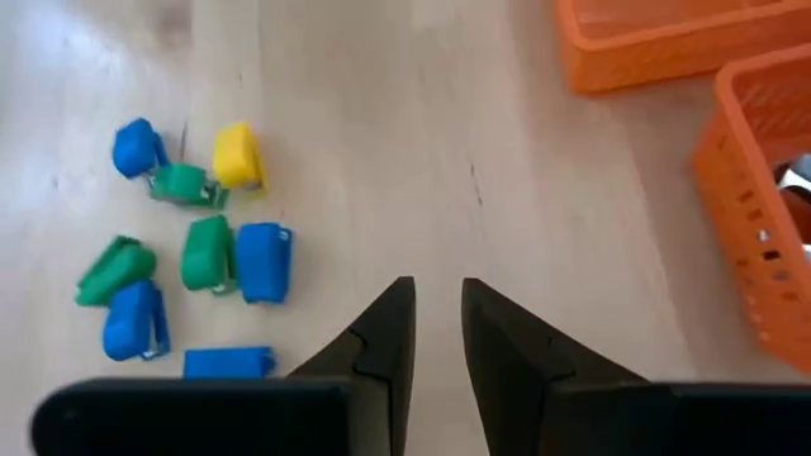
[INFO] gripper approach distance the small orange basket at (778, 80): 55 mm
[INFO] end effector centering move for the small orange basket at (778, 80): Right 119 mm, up 54 mm
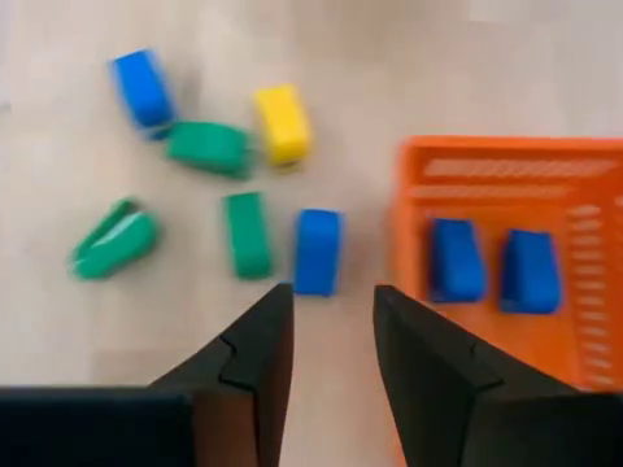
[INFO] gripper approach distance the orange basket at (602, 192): 91 mm
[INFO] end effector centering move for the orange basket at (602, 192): Right 129 mm, up 6 mm
